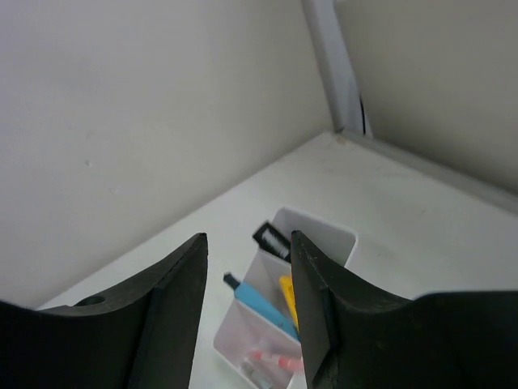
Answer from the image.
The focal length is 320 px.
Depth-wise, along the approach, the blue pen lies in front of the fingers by 2 inches.
